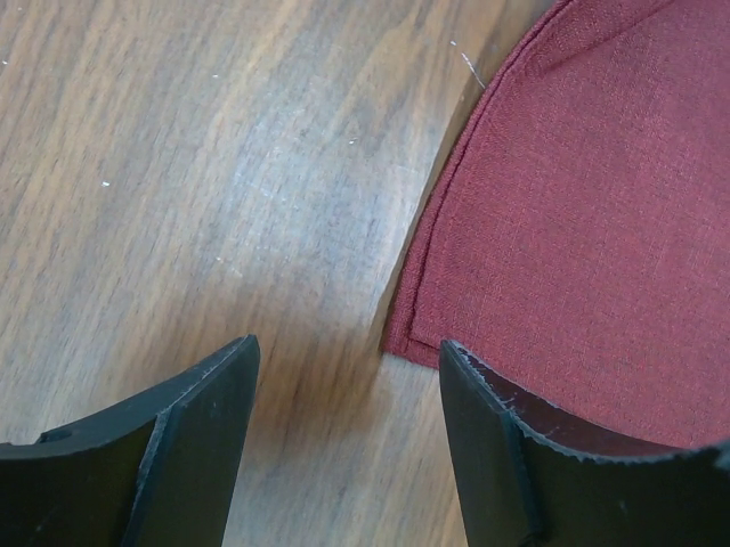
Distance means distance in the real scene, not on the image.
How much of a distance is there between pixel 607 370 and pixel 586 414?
0.074 ft

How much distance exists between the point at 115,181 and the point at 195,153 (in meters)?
0.030

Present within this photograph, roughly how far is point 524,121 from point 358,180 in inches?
3.30

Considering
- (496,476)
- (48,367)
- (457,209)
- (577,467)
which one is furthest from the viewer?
(457,209)

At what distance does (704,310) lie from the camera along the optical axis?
22.4cm

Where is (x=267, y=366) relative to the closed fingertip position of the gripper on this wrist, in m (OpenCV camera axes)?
(-0.033, 0.010, 0.025)

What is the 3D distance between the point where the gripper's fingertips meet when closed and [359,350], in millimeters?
35

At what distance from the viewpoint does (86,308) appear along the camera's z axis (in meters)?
0.159

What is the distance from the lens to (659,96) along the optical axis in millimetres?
219

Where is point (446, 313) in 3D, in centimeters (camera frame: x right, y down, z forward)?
(3.2, 1.6, 19.0)

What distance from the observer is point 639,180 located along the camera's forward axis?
0.214 metres

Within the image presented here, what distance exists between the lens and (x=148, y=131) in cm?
16.5

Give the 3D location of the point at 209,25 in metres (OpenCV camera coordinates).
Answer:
(-0.064, -0.098, 0.171)

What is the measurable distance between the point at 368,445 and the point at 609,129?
0.184 metres

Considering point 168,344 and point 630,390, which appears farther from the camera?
point 630,390

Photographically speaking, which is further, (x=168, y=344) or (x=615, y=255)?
(x=615, y=255)

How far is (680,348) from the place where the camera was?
22.0 cm

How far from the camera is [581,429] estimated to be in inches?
3.11

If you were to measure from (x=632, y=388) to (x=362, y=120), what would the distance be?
0.177 m

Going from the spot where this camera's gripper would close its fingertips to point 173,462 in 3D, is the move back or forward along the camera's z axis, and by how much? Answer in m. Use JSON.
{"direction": "back", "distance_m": 0.064}

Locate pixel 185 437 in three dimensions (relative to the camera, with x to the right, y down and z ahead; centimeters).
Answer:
(-3.8, 3.2, 8.9)

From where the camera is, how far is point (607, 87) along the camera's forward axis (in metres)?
0.213

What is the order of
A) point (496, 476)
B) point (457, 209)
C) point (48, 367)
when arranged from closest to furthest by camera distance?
1. point (496, 476)
2. point (48, 367)
3. point (457, 209)

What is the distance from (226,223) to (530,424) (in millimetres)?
133

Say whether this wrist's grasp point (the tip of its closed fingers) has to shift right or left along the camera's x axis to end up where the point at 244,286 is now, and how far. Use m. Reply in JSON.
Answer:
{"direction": "left", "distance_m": 0.041}

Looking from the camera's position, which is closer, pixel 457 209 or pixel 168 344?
pixel 168 344

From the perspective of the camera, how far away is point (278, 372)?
0.174m
